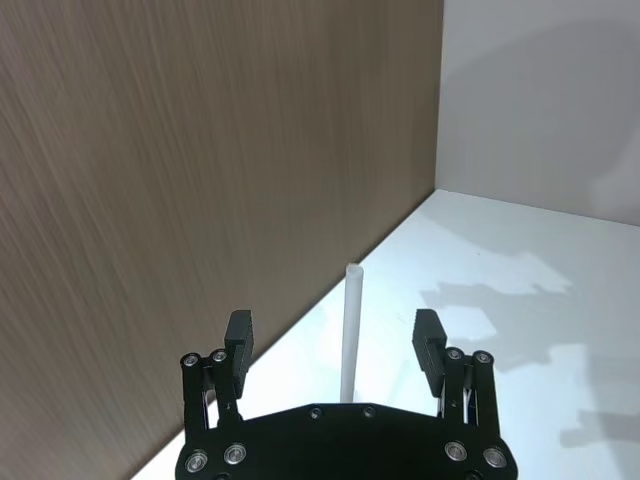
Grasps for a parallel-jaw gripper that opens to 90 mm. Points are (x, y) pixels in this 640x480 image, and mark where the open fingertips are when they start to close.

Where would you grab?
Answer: [[323, 295], [387, 318]]

